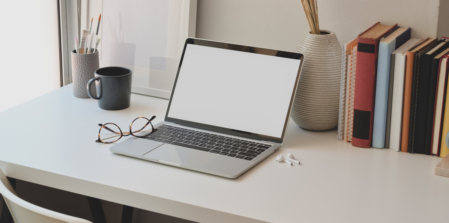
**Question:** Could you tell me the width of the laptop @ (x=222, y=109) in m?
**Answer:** Roughly 0.31 metres.

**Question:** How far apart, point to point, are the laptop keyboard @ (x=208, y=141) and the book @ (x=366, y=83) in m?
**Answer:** Roughly 0.37 metres.

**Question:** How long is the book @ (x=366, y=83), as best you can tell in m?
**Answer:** Roughly 0.27 metres.

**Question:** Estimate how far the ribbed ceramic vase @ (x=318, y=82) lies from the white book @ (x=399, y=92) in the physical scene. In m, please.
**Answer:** Roughly 0.18 metres.

